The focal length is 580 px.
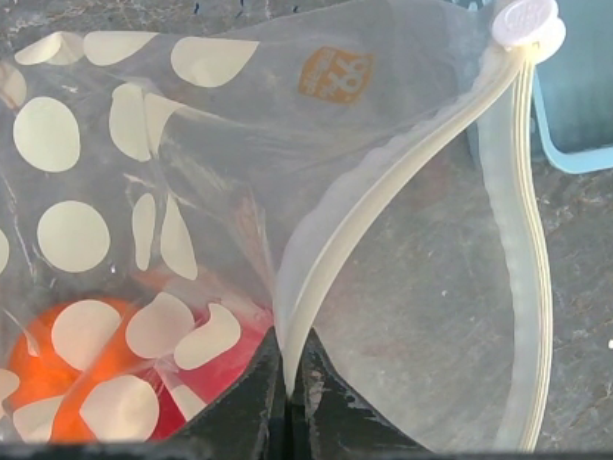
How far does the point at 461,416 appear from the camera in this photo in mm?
365

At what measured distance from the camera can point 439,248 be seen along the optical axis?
1.202 feet

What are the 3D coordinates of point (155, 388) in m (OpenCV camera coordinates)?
(-0.056, 0.058, 0.208)

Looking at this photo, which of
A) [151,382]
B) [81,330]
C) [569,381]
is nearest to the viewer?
[151,382]

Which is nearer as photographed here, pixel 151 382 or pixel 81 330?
pixel 151 382

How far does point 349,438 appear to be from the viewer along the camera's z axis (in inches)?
3.10

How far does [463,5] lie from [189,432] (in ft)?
1.12

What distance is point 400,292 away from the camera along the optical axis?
35.8 centimetres

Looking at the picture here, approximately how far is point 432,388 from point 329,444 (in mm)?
303

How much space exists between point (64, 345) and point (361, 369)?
17.9cm

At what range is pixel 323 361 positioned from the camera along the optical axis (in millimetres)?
117

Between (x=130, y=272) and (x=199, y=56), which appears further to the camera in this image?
(x=199, y=56)

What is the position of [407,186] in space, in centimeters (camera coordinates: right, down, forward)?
(6.3, -2.7, 36.3)

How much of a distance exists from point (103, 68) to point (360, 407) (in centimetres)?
27.6

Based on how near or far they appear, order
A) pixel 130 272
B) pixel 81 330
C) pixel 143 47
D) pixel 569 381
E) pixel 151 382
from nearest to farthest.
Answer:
pixel 151 382 < pixel 81 330 < pixel 130 272 < pixel 143 47 < pixel 569 381

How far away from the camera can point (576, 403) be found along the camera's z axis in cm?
38.8

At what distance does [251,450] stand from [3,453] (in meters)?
0.04

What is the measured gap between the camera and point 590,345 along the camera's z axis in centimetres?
39.3

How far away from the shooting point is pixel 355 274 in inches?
13.83

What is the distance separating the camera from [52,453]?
3.3cm

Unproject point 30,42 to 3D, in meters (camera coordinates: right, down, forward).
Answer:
(-0.148, -0.100, 0.309)

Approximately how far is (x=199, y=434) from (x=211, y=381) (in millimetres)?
131

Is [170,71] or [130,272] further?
[170,71]
